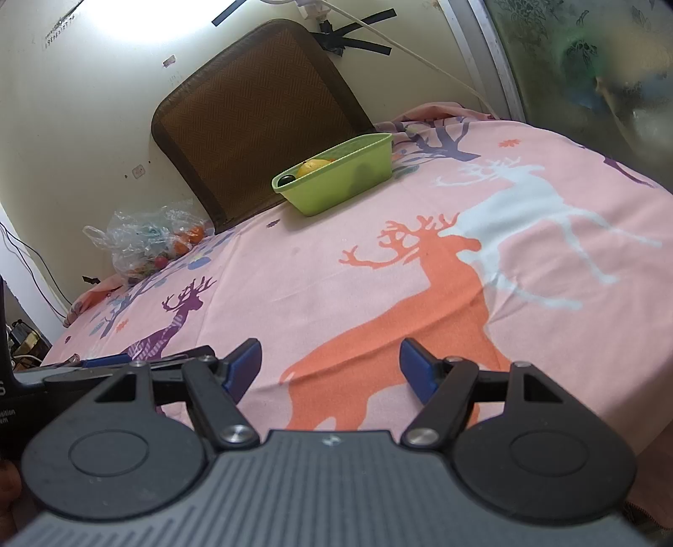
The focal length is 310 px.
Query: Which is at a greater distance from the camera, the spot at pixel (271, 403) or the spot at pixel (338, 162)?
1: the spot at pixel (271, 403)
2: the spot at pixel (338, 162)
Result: 2
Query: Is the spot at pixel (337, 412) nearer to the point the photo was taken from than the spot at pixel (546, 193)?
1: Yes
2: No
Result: 1
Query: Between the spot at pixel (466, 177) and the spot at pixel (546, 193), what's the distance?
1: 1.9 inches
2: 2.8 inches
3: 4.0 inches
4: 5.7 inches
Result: 3
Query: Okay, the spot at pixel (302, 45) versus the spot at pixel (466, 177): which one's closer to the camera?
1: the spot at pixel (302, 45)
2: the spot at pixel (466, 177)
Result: 2
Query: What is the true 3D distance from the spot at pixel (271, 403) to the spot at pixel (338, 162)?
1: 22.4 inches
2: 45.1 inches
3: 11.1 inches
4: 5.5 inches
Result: 3
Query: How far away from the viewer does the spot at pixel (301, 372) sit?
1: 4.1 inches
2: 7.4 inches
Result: 2
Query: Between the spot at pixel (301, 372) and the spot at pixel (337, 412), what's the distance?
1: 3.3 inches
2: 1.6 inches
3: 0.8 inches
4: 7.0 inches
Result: 2
